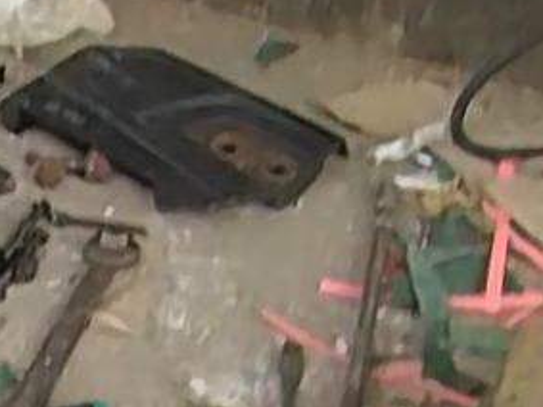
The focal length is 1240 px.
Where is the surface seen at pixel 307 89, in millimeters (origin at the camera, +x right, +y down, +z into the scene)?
(22, -70, 764)

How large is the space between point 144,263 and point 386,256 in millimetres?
118

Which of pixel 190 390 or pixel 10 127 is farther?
pixel 10 127

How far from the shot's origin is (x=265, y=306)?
0.579 m

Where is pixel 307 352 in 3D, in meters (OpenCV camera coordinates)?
(0.016, 0.064, 0.547)

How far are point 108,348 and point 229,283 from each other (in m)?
0.079

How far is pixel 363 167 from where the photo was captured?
0.684 metres

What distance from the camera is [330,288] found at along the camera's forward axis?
1.946 ft

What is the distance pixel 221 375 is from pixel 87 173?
6.49 inches

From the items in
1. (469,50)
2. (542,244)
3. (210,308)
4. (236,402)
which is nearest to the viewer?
(236,402)

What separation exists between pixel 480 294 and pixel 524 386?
0.151 meters

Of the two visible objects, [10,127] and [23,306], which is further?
[10,127]

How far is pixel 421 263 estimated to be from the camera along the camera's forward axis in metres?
0.609

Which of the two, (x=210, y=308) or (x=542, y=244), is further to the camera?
(x=542, y=244)

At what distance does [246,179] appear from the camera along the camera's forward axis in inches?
25.42

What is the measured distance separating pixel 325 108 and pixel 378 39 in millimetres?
86

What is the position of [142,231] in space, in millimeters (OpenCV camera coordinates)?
(-64, 14, 613)

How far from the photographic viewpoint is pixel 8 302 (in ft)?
1.835

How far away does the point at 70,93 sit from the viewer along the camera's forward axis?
0.672 metres

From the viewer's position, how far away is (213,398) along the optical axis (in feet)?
1.706

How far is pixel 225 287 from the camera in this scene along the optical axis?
1.928 feet

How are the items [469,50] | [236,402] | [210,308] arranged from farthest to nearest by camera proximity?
[469,50] > [210,308] > [236,402]

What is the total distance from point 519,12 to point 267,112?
7.20 inches
